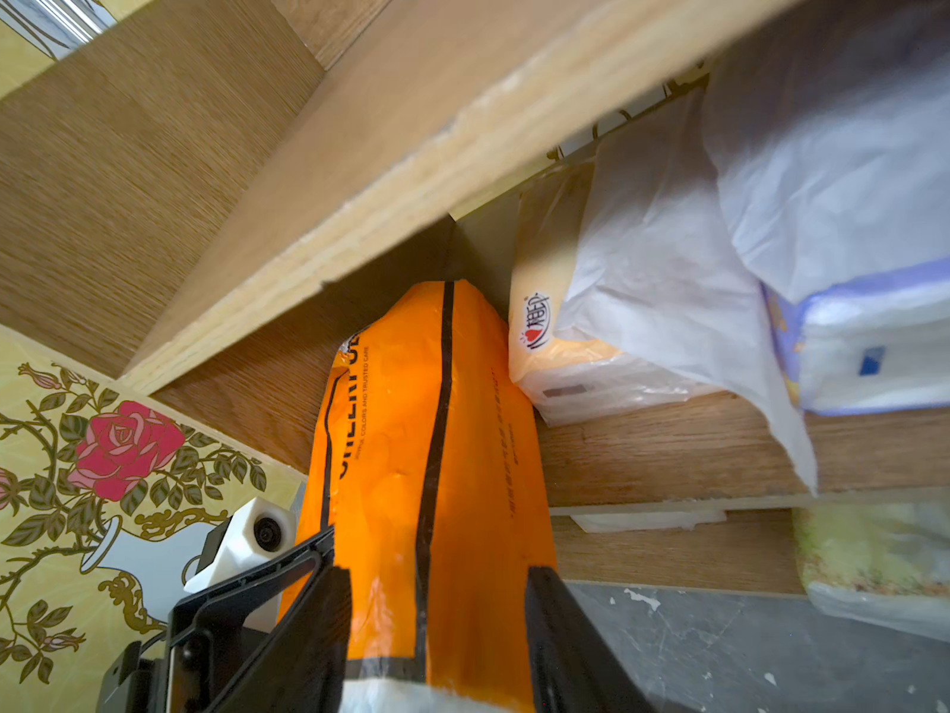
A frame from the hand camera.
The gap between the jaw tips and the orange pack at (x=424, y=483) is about 1.2 in.
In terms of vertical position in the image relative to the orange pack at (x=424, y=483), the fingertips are further down.
